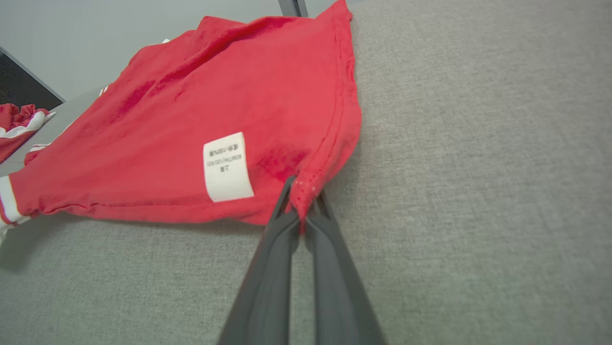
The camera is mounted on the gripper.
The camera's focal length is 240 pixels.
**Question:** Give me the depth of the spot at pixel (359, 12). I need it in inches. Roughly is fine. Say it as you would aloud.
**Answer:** eleven inches

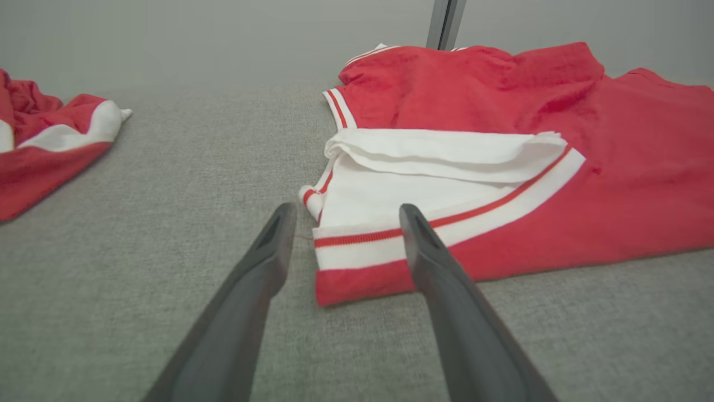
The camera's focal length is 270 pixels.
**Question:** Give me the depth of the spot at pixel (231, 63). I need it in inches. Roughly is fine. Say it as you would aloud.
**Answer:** twenty-two inches

